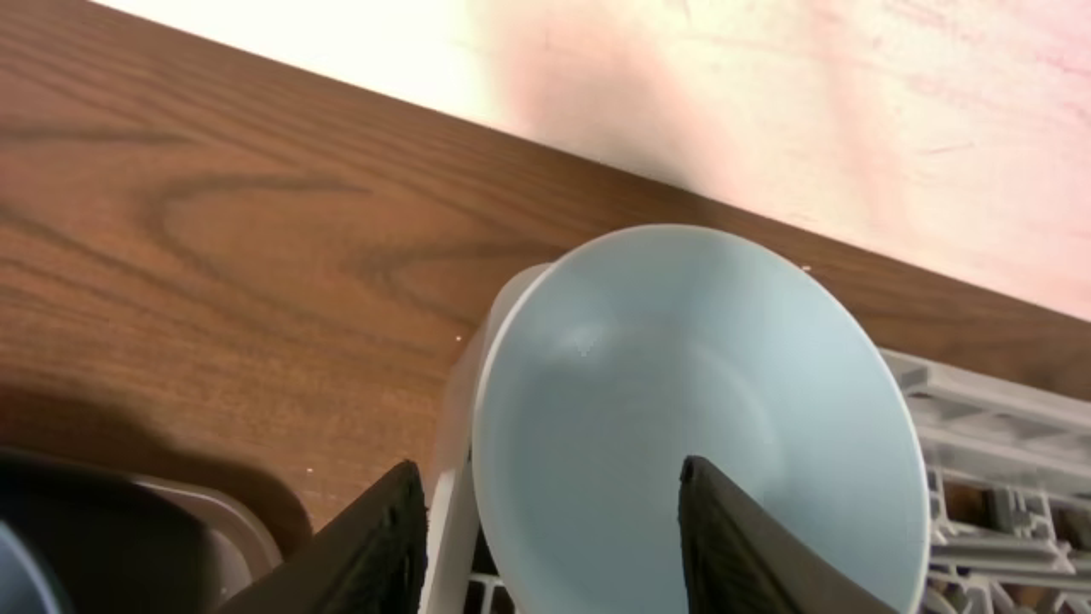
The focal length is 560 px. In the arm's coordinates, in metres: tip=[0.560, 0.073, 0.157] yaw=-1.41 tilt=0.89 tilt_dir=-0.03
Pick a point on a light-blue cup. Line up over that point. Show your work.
Light-blue cup: pixel (679, 350)
Where the gripper would land: (485, 528)
Error right in the image ~ 0.057 m
Error up in the image ~ 0.053 m
Image right, in the arm's axes = (cos(yaw), sin(yaw)) = (cos(-1.41), sin(-1.41)) = (0.160, -0.987)
Image up, in the arm's axes = (-sin(yaw), cos(yaw)) = (0.987, 0.160)
Move = error right * image right + error up * image up = 0.057 * (0.160, -0.987) + 0.053 * (0.987, 0.160) = (0.061, -0.048) m
Target = tip + move = (0.560, 0.073) + (0.061, -0.048) = (0.621, 0.025) m
Distance to move = sqrt(0.061**2 + (-0.048)**2) = 0.078 m
Lined up before the move (within 0.02 m)? 0.078 >= 0.02, so no
